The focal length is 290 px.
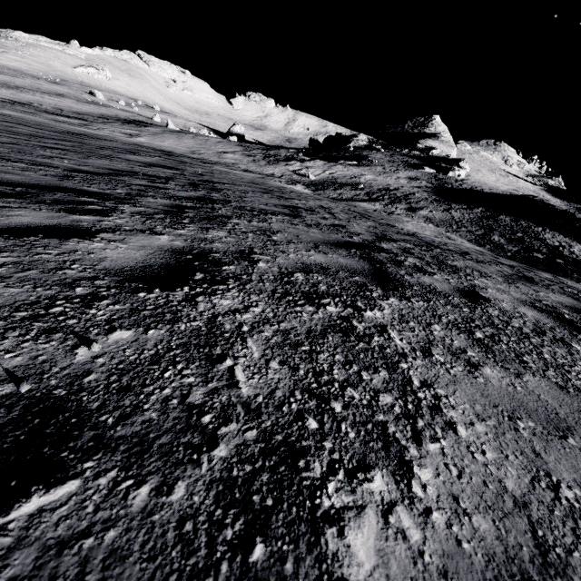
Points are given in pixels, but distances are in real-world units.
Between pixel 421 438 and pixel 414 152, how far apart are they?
61.9 meters

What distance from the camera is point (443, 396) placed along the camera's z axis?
4.38ft

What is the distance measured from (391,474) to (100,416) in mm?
874

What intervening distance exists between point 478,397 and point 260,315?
1176 millimetres

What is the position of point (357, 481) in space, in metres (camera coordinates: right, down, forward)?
(0.19, 0.54, 0.83)

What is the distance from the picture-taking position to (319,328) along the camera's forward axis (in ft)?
5.58

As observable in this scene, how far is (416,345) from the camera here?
179cm

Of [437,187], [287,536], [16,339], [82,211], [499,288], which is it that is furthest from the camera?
[437,187]

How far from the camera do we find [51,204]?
9.30ft

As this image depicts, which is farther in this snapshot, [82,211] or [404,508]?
[82,211]

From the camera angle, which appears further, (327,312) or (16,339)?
(327,312)

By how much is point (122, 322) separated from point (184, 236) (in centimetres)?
175

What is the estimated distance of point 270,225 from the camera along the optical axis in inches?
186

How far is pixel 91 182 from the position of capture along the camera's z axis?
455 centimetres

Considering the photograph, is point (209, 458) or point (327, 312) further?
point (327, 312)

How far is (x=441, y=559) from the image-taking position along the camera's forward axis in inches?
27.0

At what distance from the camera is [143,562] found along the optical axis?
1.84 feet

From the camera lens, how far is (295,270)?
2666 mm

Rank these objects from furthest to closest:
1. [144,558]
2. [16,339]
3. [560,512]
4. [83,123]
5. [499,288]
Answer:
1. [83,123]
2. [499,288]
3. [16,339]
4. [560,512]
5. [144,558]

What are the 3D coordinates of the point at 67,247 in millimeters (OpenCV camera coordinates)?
(-1491, -288, 1943)

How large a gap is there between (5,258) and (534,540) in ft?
8.27

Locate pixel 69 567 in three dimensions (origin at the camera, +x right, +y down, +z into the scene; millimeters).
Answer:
(-403, 506, 530)

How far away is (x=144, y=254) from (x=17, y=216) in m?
1.12
